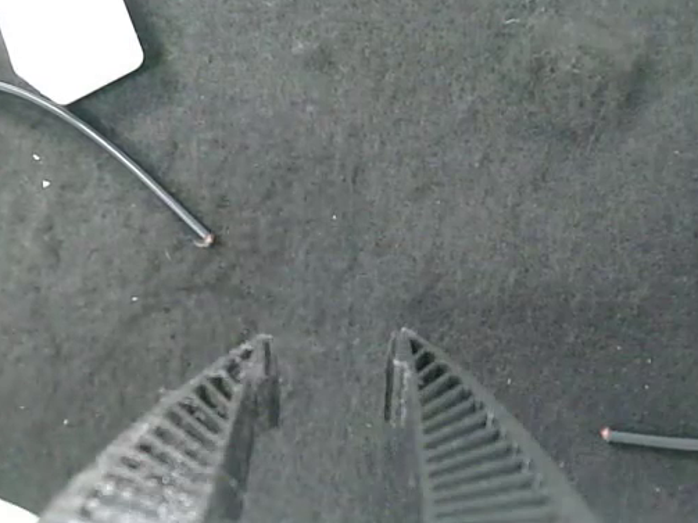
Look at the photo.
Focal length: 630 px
Question: Roughly how far is pixel (590, 139) from pixel (303, 497) in the actual scene?
a: 8.7 in
b: 4.6 in
Answer: b

Question: Could you tell me how far apart pixel (347, 357) and pixel (437, 56) really are?
a: 3.3 in
b: 5.6 in
Answer: a

Question: From the camera, how far is pixel (437, 56)?
a: 6.8 in
b: 12.7 in
Answer: a

Question: Give me the range from the camera to pixel (303, 497).
a: 3.4 in
b: 6.3 in
c: 11.6 in
Answer: b

Question: Next, the distance between pixel (491, 67) and pixel (565, 6).
a: 0.5 in
b: 0.3 in
c: 1.0 in
Answer: c

Question: the depth at pixel (565, 6)?
a: 6.6 in
b: 10.9 in
Answer: a

Question: At what distance from the camera does pixel (491, 67) appear?
a: 12.6 in
b: 6.7 in
Answer: b

Question: From where this photo was taken, how far away is pixel (215, 355)?
a: 13.9 in
b: 6.6 in
Answer: b

